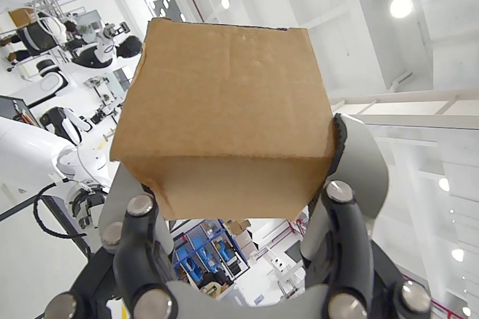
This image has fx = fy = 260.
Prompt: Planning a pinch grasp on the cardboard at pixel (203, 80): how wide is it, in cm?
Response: 7.8

